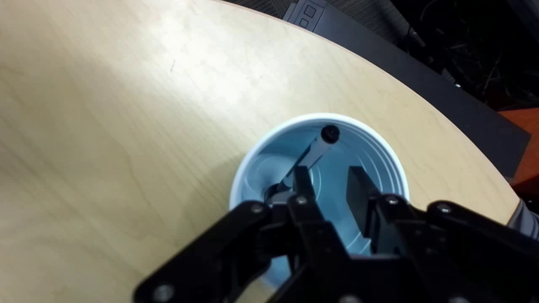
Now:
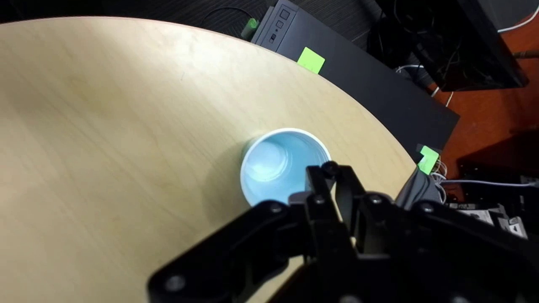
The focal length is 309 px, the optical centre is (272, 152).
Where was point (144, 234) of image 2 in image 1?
out of view
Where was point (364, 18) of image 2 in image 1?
[389, 34]
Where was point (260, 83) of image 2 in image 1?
[289, 77]
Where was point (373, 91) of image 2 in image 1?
hidden
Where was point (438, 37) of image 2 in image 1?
[475, 51]
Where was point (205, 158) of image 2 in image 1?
[207, 190]
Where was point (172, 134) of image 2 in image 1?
[156, 154]
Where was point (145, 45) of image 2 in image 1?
[116, 18]
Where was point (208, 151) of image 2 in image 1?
[212, 180]
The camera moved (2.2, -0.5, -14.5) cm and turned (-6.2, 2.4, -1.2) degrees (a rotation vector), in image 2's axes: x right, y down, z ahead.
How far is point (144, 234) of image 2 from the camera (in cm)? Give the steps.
Same point in image 1: out of view, so can't triangulate
Depth by eye ≈ 40.5 cm
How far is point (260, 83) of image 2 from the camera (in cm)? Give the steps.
Same point in image 1: (289, 77)
Lens distortion: small
Without the rotation = (289, 77) rotated by (6.2, -2.4, 1.2) degrees = (278, 41)
Disparity in y = 41 - 83 = -42 px
Pixels from centre = 41 - 152 = -111 px
Depth = (focal length * move down - pixels from centre * move ahead) / disparity = (309 * (-0.5) - (-111) * (-14.5)) / (-42) = (-154.5 - 1609.5) / (-42) = -1764 / (-42) = 42.0 cm
